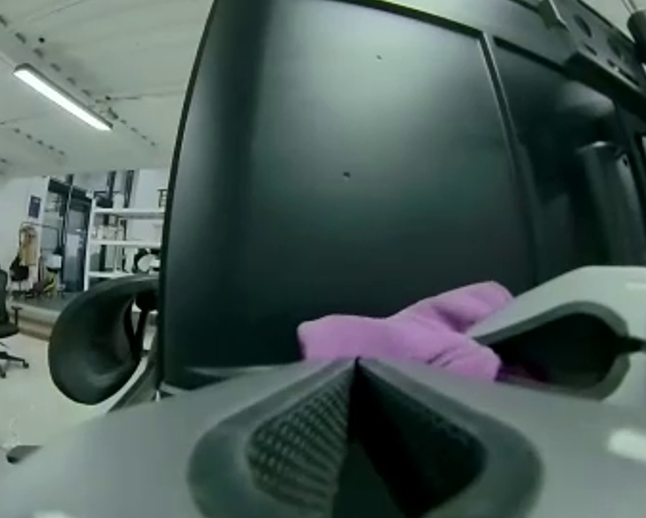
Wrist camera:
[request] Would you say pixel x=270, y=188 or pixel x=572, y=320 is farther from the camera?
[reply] Pixel x=270, y=188.
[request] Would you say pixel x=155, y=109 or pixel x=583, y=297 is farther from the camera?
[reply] Pixel x=155, y=109.
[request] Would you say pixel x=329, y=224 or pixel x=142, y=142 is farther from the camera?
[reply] Pixel x=142, y=142.
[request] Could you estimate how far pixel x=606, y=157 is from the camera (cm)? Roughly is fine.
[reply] 23 cm.
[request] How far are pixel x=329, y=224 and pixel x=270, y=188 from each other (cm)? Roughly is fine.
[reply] 5 cm.
